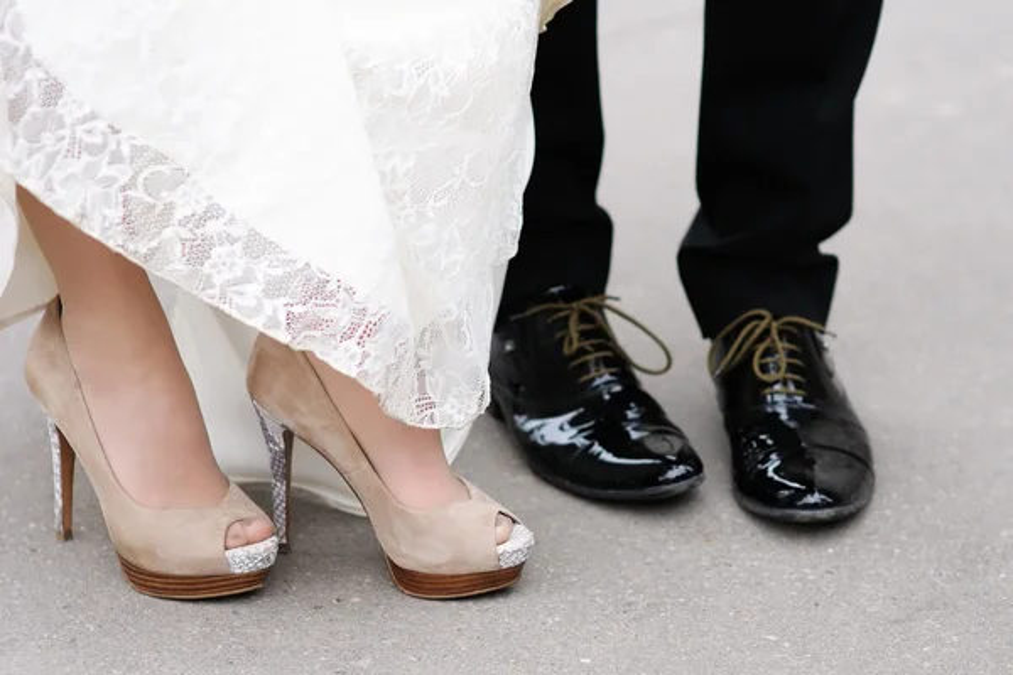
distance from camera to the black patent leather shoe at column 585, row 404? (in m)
It's 1.83m away.

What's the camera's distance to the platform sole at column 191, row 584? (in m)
The depth is 1.60m.

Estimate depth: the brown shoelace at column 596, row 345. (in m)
Approximately 1.87m.

